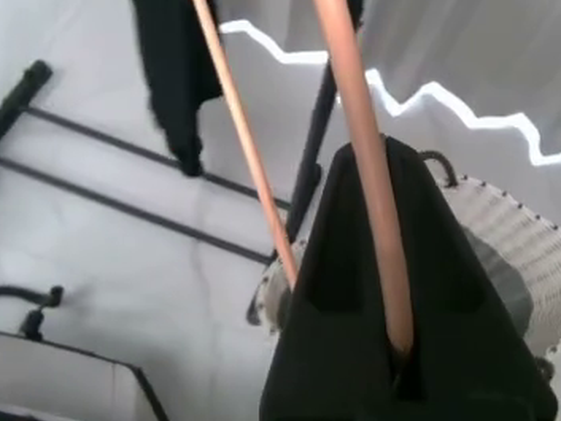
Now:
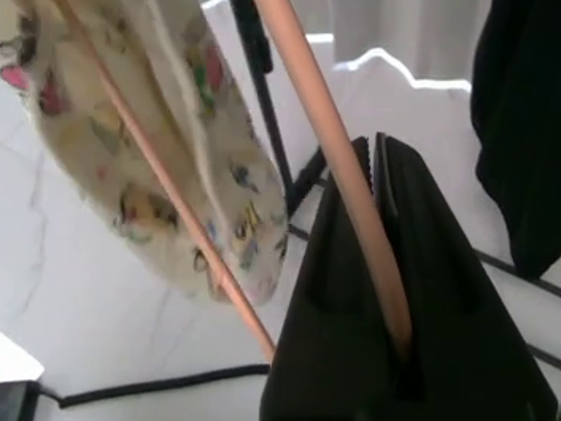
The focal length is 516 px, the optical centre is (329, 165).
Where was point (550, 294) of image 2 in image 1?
[253, 199]
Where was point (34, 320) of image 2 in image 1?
out of view
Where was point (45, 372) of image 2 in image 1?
out of view
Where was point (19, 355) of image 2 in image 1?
out of view
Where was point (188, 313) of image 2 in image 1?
out of view
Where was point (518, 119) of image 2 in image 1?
[142, 28]
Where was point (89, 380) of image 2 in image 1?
out of view
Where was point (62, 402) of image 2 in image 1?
out of view
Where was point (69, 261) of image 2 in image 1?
out of view
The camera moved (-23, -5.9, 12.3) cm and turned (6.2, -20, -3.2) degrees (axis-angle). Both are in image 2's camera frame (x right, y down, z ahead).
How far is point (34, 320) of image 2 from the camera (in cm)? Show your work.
Match in image 1: out of view, so can't triangulate
Depth by eye: about 112.5 cm
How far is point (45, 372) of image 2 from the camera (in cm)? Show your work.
Match in image 1: out of view, so can't triangulate
Depth by eye: about 106.2 cm
